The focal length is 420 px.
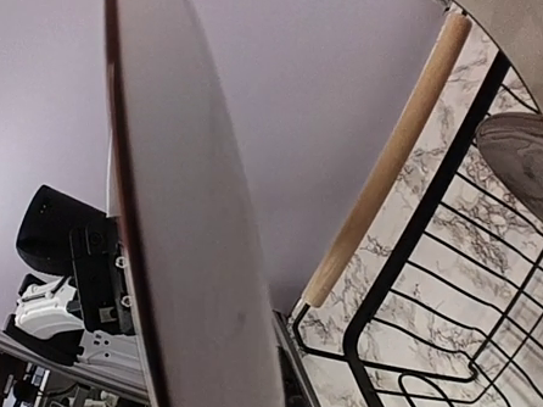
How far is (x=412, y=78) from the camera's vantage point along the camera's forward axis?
766 millimetres

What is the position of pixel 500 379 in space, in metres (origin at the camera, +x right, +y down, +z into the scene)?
(0.214, 0.160, 0.325)

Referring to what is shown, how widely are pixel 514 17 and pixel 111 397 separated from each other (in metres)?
1.458

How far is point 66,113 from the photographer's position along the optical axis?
25.52 inches

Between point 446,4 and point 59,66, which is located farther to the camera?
point 446,4

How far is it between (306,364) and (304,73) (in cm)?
49.4

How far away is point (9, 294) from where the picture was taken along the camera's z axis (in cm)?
70.6

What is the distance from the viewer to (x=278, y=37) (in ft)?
2.273

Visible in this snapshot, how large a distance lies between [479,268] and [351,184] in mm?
406

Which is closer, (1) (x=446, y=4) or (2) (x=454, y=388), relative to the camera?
(2) (x=454, y=388)

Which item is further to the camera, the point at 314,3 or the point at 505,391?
the point at 314,3

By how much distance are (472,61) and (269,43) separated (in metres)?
0.340

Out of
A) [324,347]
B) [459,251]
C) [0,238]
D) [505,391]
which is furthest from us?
[0,238]

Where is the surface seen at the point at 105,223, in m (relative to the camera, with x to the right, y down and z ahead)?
(-0.097, 0.012, 0.231)

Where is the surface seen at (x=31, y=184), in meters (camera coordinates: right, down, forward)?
(-0.428, -0.035, 0.664)

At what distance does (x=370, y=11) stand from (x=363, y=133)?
0.762 ft

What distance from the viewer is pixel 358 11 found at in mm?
710

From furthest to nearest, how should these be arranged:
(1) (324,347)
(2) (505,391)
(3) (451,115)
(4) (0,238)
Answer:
1. (4) (0,238)
2. (1) (324,347)
3. (3) (451,115)
4. (2) (505,391)

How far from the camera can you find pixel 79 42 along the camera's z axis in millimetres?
621

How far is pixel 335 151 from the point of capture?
0.772 m

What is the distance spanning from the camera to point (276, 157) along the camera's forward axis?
0.751 meters

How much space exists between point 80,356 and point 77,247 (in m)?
0.396

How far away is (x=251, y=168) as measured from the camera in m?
0.746
